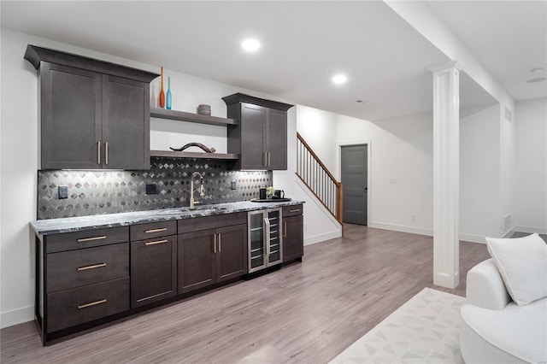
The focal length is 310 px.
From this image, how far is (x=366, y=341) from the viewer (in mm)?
2418

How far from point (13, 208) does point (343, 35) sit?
3.41 m

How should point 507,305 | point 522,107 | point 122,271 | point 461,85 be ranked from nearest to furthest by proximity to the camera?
point 507,305
point 122,271
point 461,85
point 522,107

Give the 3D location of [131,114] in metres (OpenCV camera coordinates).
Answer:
(-1.46, -0.69, 3.15)

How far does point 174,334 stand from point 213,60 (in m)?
2.84

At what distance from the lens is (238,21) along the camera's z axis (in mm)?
2660

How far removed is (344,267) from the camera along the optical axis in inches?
171

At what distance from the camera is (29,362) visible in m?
2.19

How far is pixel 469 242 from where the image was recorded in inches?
235

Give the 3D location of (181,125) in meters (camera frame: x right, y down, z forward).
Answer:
(-1.17, -0.73, 3.93)

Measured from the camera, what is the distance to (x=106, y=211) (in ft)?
10.8

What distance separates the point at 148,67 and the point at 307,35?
6.40 feet

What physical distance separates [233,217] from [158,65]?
2025 mm

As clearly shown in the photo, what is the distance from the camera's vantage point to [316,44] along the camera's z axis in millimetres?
3100

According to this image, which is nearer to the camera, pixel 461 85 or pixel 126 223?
pixel 126 223

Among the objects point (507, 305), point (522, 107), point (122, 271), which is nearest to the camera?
point (507, 305)

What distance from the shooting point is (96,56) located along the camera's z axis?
10.7 ft

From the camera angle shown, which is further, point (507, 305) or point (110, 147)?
point (110, 147)

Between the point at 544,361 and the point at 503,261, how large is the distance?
841mm

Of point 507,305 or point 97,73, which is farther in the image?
point 97,73

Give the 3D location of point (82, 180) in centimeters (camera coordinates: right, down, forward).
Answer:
(-195, -1, 314)

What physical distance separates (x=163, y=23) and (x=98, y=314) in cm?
261

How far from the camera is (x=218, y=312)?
9.77 ft
